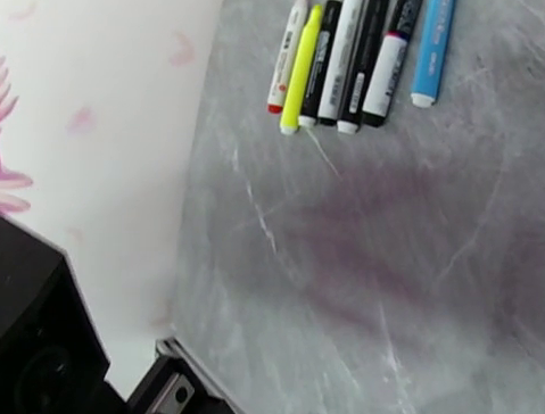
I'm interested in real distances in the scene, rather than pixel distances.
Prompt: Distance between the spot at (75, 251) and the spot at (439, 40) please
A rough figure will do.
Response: 59 centimeters

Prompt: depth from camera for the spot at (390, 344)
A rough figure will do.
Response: 29 centimeters

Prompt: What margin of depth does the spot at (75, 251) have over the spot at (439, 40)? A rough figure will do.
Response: 40 centimeters

